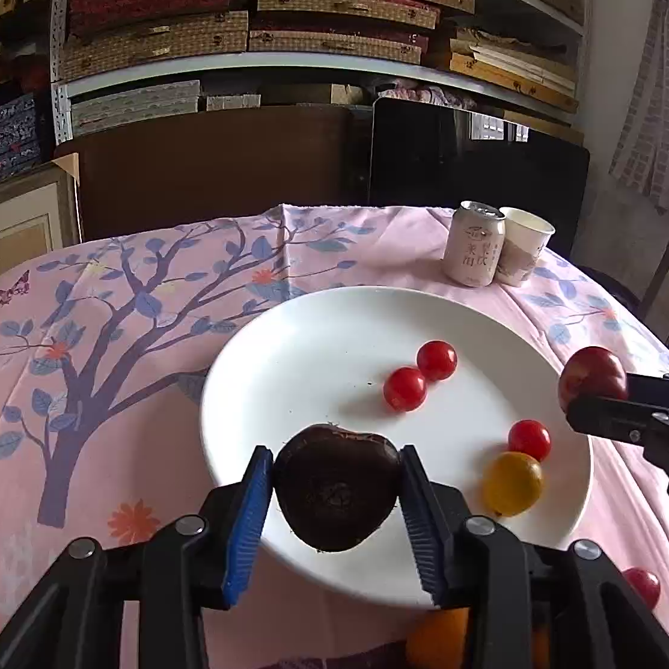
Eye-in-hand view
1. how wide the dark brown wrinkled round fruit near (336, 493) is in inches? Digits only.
1.5
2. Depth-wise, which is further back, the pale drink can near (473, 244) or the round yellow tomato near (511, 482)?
pale drink can
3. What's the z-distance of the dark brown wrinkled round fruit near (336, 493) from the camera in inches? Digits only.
4.2
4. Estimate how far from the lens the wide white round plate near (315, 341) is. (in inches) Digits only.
11.3
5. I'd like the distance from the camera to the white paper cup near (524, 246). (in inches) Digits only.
14.8
